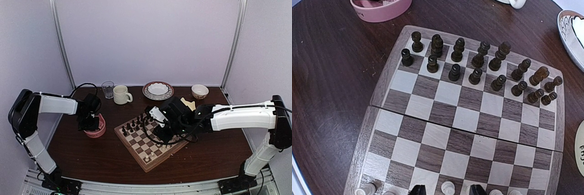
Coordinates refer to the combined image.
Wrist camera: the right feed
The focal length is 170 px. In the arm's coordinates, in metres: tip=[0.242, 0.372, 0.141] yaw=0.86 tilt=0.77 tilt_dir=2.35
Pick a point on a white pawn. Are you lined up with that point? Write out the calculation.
White pawn: pixel (448, 187)
Spot straight below the gripper: (441, 178)
Gap right in the image ≈ 0.007 m
Gap up in the image ≈ -0.010 m
Image right, in the arm's axes = (cos(yaw), sin(yaw)) = (cos(0.86), sin(0.86)) = (0.652, 0.758)
Image up, in the arm's axes = (-sin(yaw), cos(yaw)) = (-0.758, 0.652)
Move = gap right * image right + gap up * image up = 0.007 * (0.652, 0.758) + (-0.010) * (-0.758, 0.652) = (0.012, -0.001) m
New position = tip + move = (0.242, 0.372) + (0.012, -0.001) = (0.254, 0.371) m
Length of the move = sqrt(0.012^2 + (-0.001)^2) = 0.012 m
Lined up (within 0.02 m)? 0.012 < 0.02, so yes
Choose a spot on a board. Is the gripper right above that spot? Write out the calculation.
Board: pixel (452, 134)
Spot straight below the gripper: (441, 178)
Gap right in the image ≈ 0.014 m
Gap up in the image ≈ 0.054 m
Image right, in the arm's axes = (cos(yaw), sin(yaw)) = (cos(0.86), sin(0.86)) = (0.652, 0.758)
Image up, in the arm's axes = (-sin(yaw), cos(yaw)) = (-0.758, 0.652)
Move = gap right * image right + gap up * image up = 0.014 * (0.652, 0.758) + 0.054 * (-0.758, 0.652) = (-0.032, 0.046) m
New position = tip + move = (0.242, 0.372) + (-0.032, 0.046) = (0.210, 0.418) m
Length of the move = sqrt((-0.032)^2 + 0.046^2) = 0.056 m
Lined up (within 0.02 m)? 0.056 >= 0.02, so no
